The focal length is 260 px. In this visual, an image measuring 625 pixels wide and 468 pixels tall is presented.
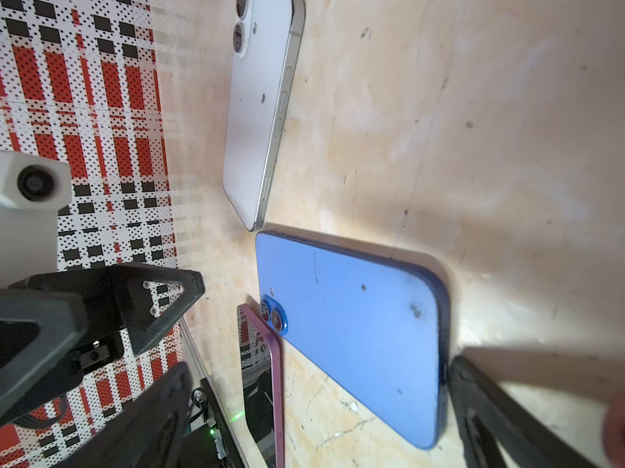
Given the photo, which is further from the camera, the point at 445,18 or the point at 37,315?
the point at 37,315

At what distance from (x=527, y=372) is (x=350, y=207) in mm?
84

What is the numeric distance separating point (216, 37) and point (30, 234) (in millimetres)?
194

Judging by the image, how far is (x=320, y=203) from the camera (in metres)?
0.144

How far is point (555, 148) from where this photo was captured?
0.065 meters

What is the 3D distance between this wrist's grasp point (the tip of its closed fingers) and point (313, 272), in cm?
5.8

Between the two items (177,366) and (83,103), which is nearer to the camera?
(177,366)

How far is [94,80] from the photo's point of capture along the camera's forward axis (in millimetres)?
448

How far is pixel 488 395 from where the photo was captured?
7.6 cm

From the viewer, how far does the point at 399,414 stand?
112 mm

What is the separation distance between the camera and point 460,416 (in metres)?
0.088

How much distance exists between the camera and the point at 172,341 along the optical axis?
652 millimetres

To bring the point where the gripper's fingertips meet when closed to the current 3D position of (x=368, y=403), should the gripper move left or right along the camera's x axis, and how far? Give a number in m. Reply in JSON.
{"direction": "right", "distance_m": 0.026}

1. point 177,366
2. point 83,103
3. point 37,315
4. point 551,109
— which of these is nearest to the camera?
point 551,109

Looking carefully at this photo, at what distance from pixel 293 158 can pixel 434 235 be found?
9.5cm

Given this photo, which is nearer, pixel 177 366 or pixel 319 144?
pixel 177 366

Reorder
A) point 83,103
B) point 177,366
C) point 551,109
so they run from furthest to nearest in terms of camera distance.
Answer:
point 83,103
point 177,366
point 551,109

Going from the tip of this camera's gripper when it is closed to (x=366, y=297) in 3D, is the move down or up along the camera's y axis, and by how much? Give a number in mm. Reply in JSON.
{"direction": "up", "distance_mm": 22}

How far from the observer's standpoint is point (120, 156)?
497 mm

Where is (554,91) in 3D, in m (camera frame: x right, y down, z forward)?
(0.060, -0.033, 0.063)

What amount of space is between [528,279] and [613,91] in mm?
46

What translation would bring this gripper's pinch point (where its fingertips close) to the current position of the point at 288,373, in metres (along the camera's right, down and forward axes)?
(-0.019, 0.054, 0.113)

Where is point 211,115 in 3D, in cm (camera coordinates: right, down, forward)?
(-10.1, -11.2, 26.3)

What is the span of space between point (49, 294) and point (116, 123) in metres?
0.493

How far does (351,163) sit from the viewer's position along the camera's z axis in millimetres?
121

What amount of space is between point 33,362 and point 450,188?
0.559 ft

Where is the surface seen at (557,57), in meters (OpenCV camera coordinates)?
(0.060, -0.041, 0.062)
